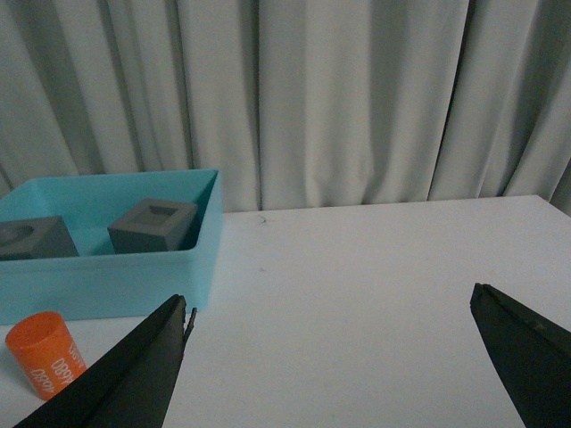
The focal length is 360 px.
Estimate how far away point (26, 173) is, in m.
0.61
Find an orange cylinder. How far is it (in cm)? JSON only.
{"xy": [40, 342], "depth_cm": 32.6}
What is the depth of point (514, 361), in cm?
8.4
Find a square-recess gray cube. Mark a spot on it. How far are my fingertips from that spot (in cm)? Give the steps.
Where the fingertips would meet: pixel (313, 298), depth ≈ 10.0 cm
Square-recess gray cube: pixel (157, 225), depth ≈ 49.5 cm
Ahead = object depth − fingertip depth = 49.5 − 10.0 = 39.5 cm
Right of the fingertips ≈ -18.7 cm
Down from the fingertips ≈ -1.3 cm
Straight-line distance = √(ahead² + right² + down²) = √(39.5² + (-18.7)² + (-1.3)²) = 43.7 cm
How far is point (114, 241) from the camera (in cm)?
49.3
